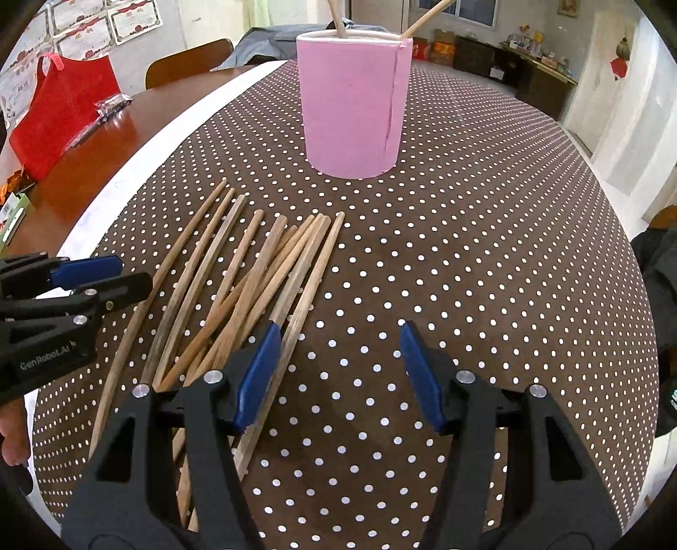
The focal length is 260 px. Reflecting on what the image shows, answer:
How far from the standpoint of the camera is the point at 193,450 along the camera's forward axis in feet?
0.146

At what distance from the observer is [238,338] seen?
13.2 cm

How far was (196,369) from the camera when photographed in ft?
0.401

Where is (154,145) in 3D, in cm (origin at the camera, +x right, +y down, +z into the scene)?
(-24.9, -16.0, 26.3)

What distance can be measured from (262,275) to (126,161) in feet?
0.990

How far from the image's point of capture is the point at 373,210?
7.36 inches

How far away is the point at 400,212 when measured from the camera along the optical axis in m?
0.185

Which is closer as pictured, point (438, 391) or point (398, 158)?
point (438, 391)

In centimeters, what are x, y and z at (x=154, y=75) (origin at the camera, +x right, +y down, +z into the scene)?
(-70.5, -72.2, 61.6)

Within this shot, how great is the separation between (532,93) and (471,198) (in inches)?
142.56

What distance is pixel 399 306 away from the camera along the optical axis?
14.6 centimetres

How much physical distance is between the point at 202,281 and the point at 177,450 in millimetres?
106

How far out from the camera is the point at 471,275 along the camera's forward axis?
0.156 meters

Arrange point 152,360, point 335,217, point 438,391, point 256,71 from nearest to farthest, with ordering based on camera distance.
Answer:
point 438,391 → point 152,360 → point 335,217 → point 256,71

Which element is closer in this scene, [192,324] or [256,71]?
[192,324]

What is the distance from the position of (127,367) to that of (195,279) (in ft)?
0.262

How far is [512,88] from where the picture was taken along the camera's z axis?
106.41 inches

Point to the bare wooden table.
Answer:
[105,140]
